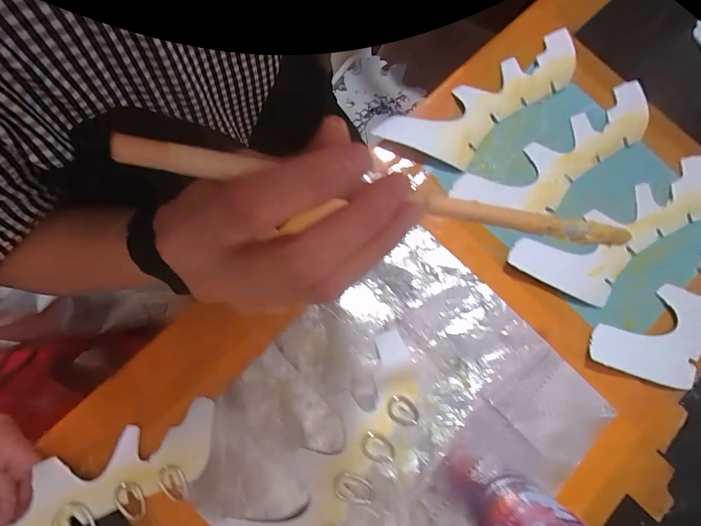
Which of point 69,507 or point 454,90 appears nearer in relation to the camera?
point 69,507

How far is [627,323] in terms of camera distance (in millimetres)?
302

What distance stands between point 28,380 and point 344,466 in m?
0.662

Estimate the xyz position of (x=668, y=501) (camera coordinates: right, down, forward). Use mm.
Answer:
(249, 187, 279)

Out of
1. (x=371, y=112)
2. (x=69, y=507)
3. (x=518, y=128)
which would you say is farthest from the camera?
(x=371, y=112)

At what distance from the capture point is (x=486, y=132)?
0.331 metres

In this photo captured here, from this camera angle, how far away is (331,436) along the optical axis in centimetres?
28.1

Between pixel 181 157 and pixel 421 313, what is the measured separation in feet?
0.774

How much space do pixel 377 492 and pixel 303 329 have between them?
13.6 centimetres

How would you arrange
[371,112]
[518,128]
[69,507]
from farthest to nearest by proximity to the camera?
1. [371,112]
2. [518,128]
3. [69,507]

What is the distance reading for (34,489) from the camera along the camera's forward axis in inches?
9.98

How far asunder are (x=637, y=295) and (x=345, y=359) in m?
0.262

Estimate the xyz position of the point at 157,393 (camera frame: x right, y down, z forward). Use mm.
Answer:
(-154, 104, 284)

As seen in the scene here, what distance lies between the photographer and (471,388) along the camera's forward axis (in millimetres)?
290

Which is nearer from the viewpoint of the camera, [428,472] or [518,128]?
[428,472]

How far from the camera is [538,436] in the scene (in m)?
0.289

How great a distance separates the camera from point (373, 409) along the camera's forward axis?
28.3 cm

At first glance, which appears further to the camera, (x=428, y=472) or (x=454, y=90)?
(x=454, y=90)

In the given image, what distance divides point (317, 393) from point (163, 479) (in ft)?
0.428

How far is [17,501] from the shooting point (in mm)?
256

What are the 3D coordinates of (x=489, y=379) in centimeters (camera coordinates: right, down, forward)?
(11.4, 9.6, 29.1)

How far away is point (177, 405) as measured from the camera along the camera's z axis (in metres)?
0.281

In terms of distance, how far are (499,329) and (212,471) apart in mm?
257
